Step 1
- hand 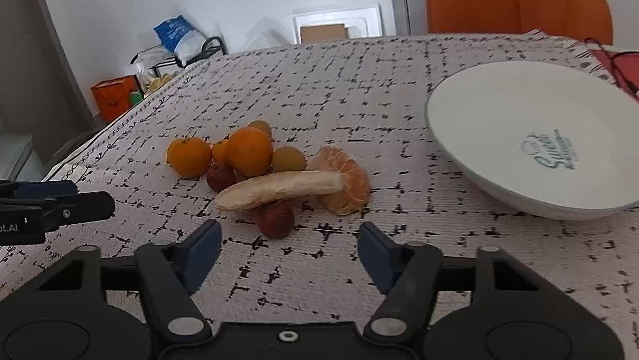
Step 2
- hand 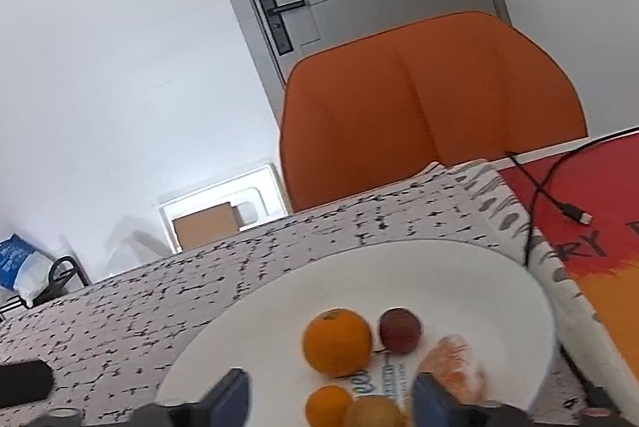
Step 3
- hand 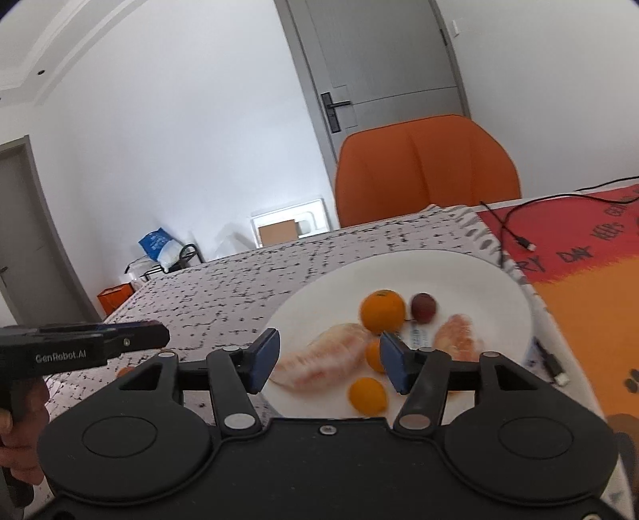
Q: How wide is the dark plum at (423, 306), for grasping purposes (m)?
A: 0.022
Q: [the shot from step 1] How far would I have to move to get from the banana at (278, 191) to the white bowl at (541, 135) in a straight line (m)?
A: 0.220
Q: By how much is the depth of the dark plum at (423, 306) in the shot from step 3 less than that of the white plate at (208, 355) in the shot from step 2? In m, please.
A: 0.056
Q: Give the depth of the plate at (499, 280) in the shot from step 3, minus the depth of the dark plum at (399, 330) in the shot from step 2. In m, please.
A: -0.055
